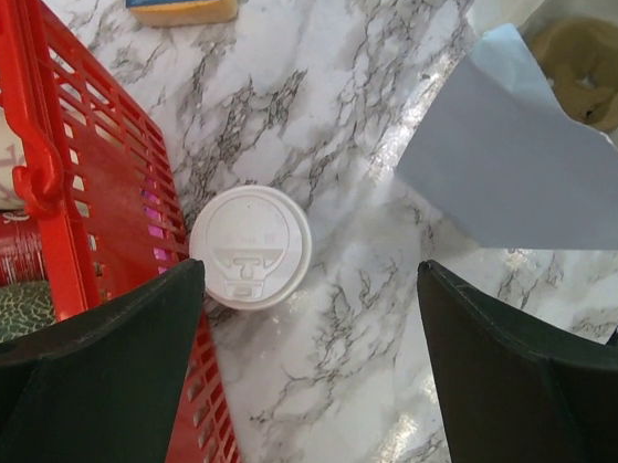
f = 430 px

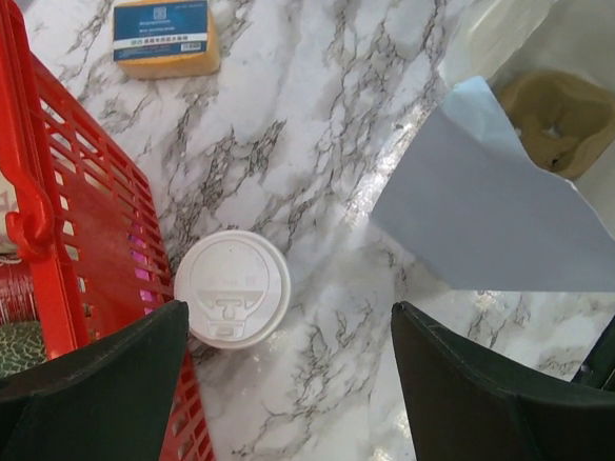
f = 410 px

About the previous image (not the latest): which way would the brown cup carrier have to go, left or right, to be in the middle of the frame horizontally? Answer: left
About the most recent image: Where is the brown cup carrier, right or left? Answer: right
